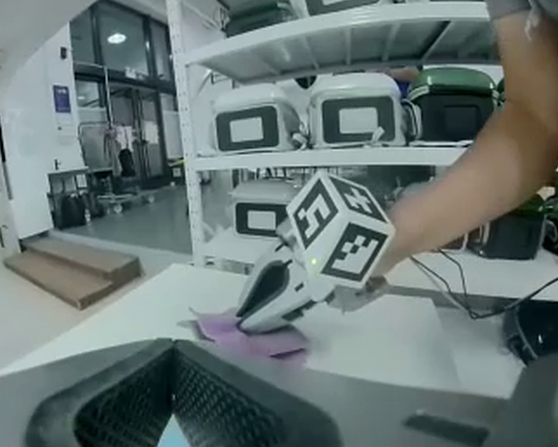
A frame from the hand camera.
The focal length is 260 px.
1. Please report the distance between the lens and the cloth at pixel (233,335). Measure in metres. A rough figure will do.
0.30
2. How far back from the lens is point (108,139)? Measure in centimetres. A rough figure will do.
389
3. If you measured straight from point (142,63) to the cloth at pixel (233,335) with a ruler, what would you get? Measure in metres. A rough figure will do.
6.54
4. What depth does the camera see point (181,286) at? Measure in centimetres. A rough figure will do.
54
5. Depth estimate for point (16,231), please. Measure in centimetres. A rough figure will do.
201
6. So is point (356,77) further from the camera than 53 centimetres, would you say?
Yes.
